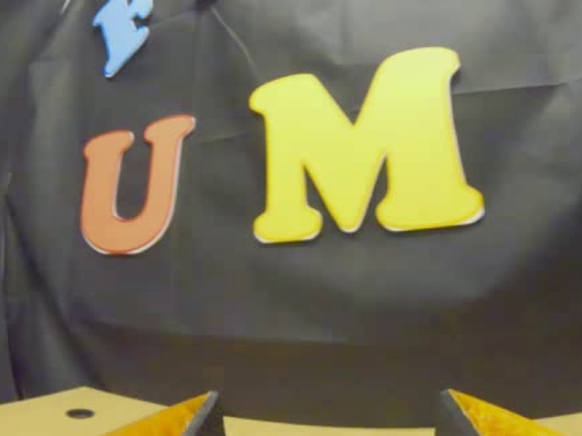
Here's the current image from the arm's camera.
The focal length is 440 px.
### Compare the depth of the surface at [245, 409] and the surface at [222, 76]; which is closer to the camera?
The surface at [245, 409].

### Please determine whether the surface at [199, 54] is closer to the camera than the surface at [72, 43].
Yes.

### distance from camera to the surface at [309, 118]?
About 74.4 centimetres.

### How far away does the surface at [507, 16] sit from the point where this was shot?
About 60.2 centimetres.

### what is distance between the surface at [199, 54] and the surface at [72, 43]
About 56.0 centimetres.

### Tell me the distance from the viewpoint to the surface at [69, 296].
About 87.6 centimetres.

